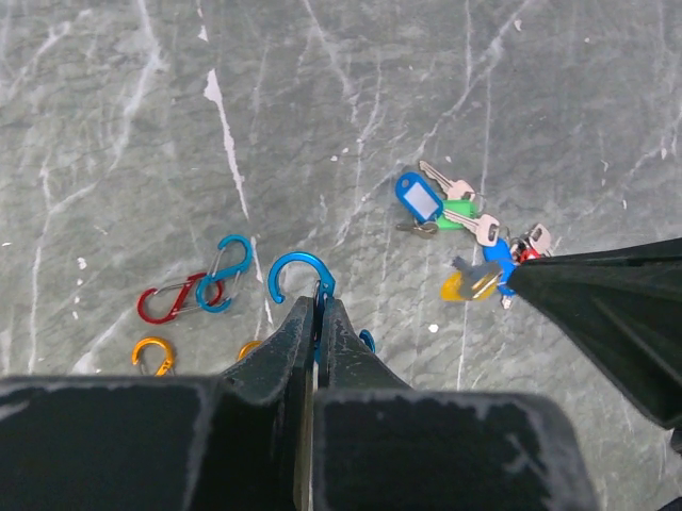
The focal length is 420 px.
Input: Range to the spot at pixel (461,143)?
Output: The depth is 32.9 centimetres.
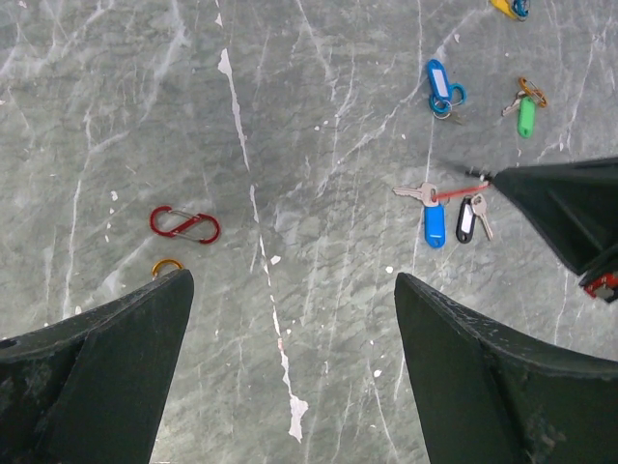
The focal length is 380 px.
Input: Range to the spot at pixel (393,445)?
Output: The depth is 34.6 centimetres.
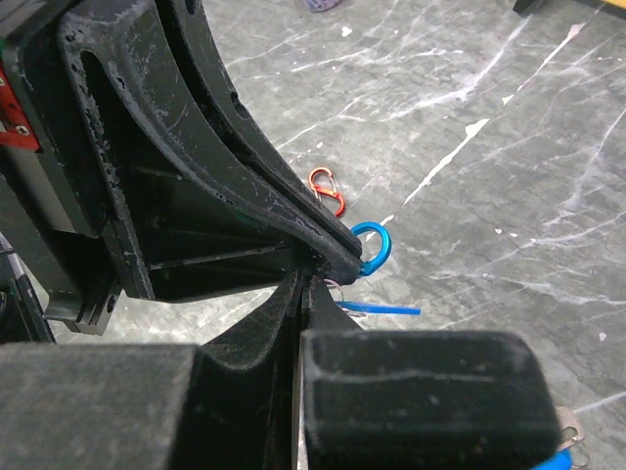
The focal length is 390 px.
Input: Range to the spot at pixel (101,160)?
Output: The depth is 8.9 centimetres.
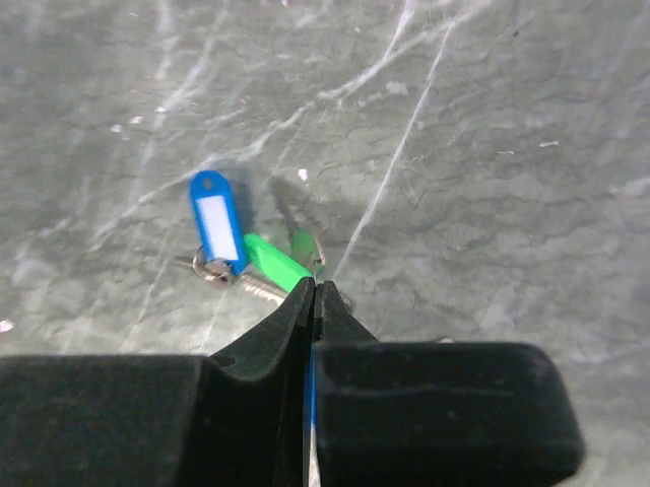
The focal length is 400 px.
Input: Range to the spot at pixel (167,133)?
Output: The depth is 18.6 centimetres.
